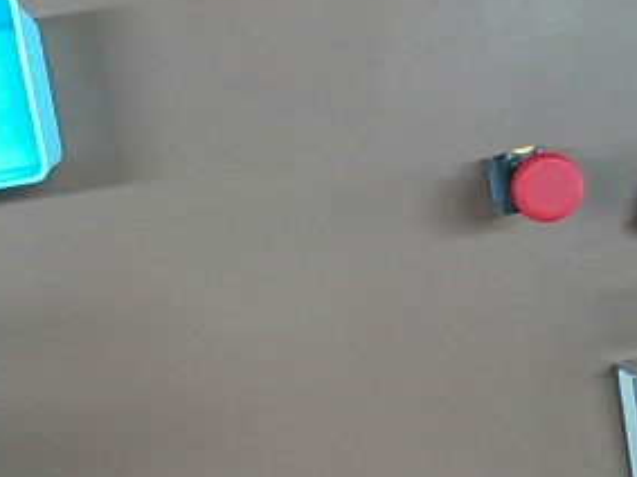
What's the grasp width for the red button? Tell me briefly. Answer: That'd be about 4.0 cm.
